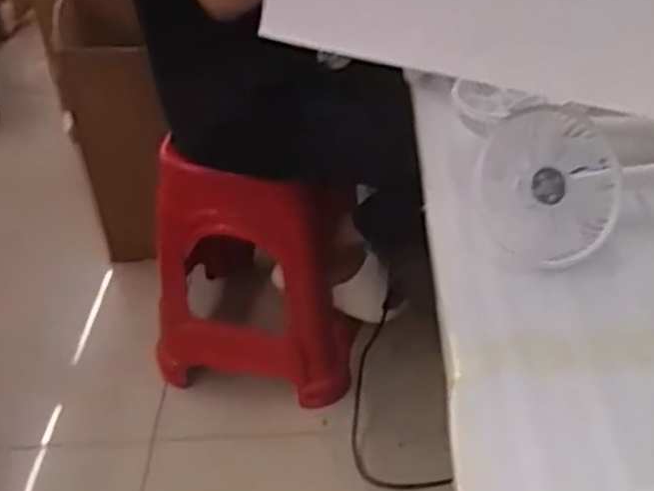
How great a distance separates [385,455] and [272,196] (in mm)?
615

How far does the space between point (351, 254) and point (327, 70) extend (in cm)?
37.3

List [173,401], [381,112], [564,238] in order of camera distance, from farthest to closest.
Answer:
[173,401]
[381,112]
[564,238]

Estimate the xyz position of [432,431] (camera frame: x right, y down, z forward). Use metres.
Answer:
(0.222, 0.390, 1.629)

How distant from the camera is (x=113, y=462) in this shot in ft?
5.190

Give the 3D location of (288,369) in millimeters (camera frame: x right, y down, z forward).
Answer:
(-75, 252, 1623)

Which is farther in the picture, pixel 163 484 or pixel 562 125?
pixel 163 484

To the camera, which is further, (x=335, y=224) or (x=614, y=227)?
(x=335, y=224)

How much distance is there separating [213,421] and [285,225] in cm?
43.3

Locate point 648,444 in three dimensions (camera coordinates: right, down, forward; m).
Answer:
(0.216, 0.134, 0.501)

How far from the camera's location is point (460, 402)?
0.536 m

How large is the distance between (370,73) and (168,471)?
832mm

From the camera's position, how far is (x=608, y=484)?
1.584 ft

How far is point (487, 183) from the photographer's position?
0.667 meters

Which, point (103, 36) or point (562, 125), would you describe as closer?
point (562, 125)

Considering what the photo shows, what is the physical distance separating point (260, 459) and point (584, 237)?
3.372 ft

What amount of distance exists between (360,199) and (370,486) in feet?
1.701

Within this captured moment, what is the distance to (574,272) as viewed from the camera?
2.112 feet

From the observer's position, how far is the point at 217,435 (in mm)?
1568

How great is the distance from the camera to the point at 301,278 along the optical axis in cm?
154.4

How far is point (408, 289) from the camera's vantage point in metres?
1.591

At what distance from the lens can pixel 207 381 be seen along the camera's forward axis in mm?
1706

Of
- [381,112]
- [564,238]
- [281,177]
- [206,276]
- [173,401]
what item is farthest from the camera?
[206,276]
